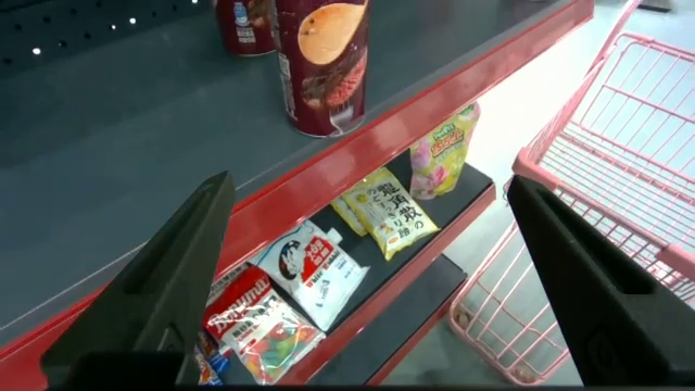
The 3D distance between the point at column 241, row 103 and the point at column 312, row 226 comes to 0.39m.
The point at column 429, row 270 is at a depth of 1.11m.
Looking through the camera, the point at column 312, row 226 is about 0.69m away.
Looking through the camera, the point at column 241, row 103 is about 0.33m away.
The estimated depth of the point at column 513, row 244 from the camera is 1.21m.
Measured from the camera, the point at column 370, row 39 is 0.40m away.
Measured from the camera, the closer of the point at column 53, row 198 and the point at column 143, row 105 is the point at column 53, row 198.
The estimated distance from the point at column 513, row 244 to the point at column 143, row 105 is 1.18m.
